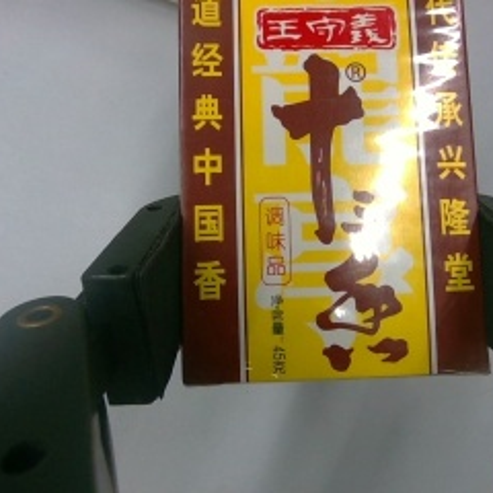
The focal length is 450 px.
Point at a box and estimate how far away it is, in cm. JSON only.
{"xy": [331, 270], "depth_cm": 7.7}
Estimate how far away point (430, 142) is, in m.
0.08
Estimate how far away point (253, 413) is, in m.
0.15
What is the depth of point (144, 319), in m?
0.06
